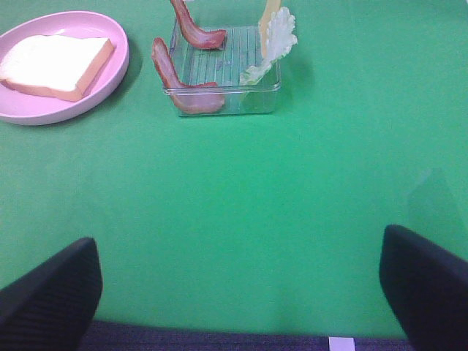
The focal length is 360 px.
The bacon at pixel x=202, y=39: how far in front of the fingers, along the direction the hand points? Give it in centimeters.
43.6

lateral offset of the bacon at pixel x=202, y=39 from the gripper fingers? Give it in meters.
0.035 to the left

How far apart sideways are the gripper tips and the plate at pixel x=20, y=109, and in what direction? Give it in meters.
0.260 to the left

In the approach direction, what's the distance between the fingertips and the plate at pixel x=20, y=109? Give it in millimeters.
359

